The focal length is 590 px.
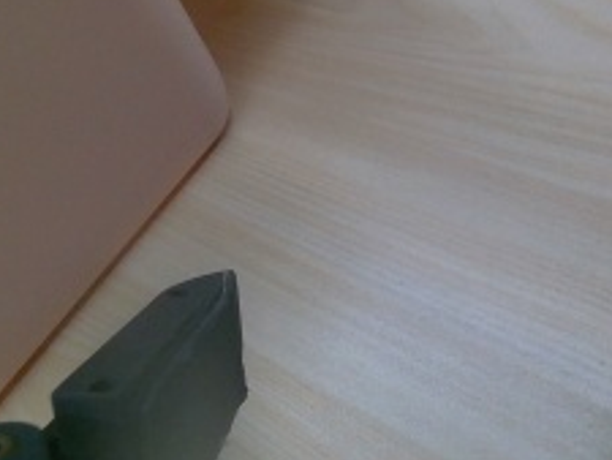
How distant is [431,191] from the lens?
183mm

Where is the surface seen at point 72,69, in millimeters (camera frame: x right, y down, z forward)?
(-61, -42, 172)

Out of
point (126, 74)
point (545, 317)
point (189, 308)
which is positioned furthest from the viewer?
point (126, 74)

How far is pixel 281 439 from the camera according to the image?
0.160 m

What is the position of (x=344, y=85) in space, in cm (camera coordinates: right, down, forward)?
(1.5, -5.2, 22.0)

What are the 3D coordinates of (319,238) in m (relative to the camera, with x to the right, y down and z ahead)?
(0.005, 0.003, 0.189)

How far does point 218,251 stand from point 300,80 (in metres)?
0.074

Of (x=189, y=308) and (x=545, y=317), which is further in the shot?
(x=545, y=317)

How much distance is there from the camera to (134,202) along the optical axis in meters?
0.205

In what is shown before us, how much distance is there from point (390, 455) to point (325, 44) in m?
0.157

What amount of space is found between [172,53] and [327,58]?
0.062 meters

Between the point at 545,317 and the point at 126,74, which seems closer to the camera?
the point at 545,317

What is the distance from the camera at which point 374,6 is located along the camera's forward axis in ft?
0.777

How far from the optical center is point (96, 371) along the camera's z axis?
2.87 inches

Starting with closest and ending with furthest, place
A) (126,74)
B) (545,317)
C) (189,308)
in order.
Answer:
(189,308), (545,317), (126,74)

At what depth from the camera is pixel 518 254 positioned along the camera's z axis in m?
0.161

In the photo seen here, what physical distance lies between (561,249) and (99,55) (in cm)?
13.8

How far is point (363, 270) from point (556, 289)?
0.057 meters

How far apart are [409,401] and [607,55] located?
0.130 meters

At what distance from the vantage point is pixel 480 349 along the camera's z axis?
15.1cm

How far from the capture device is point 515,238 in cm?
16.4

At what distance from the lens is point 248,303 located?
186 mm

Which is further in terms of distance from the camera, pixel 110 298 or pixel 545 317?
pixel 110 298
